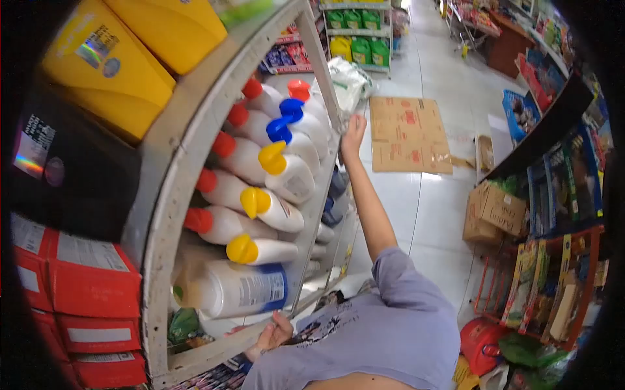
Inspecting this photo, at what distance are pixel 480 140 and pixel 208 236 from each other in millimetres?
1662

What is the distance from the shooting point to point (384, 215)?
14.77 inches

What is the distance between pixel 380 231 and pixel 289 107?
27.0 cm

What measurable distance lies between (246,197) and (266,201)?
0.092 feet

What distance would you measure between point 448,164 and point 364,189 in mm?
1203

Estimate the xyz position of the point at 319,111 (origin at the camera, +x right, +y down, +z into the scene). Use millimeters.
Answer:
(6, -146, 315)

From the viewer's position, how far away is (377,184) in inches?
51.63

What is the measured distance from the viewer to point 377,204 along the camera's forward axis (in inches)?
15.21

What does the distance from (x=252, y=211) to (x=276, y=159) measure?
0.252ft

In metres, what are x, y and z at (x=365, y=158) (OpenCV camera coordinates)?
(0.352, -0.283, 1.376)

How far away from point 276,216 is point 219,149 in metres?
0.126

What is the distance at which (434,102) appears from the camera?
1337 mm

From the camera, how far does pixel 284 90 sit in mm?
2137

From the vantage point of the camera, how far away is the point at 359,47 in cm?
139.3

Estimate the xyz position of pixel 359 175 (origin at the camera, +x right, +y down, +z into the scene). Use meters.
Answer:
(0.091, -0.046, 0.407)

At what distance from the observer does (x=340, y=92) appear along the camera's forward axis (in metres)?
1.375

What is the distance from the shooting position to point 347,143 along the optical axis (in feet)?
1.326

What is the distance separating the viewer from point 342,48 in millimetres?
1446
